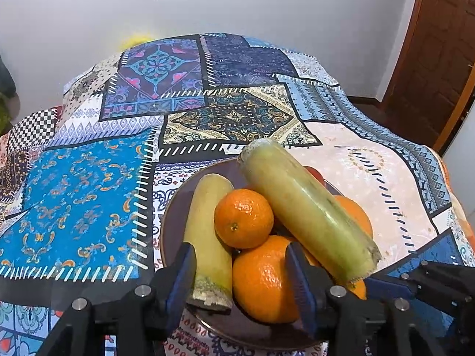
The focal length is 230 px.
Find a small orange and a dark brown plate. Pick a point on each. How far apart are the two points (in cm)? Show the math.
Small orange: at (244, 214), depth ≈ 13.0 cm
Dark brown plate: at (237, 328), depth ≈ 13.2 cm
Gap across the image ≈ 8.0 cm
Depth gap = 13.2 - 13.0 = 0.2 cm
Total distance = √(gap across the image² + depth gap²) = √(8.0² + 0.2²) = 8.0 cm
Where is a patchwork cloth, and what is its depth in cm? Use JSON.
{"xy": [71, 201], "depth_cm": 19.6}
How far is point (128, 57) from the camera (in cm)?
40.4
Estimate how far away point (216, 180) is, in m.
0.19
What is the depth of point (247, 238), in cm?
13.3
